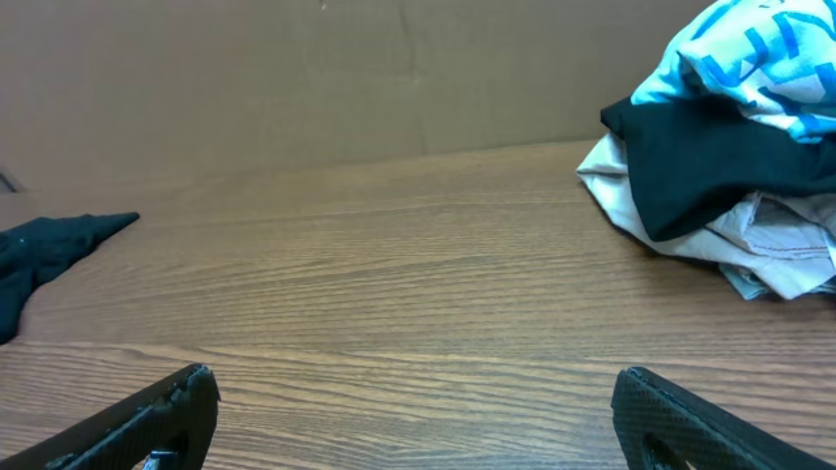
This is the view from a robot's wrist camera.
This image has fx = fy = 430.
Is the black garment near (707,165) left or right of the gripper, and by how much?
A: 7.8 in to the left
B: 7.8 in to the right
B
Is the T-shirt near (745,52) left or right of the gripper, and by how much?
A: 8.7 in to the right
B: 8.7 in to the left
A
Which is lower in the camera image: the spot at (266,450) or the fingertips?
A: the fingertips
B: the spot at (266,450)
B
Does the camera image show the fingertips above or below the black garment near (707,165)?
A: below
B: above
A
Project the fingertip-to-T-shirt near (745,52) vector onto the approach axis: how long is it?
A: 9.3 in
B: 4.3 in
A
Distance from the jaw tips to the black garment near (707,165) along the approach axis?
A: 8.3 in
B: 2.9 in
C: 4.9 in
A
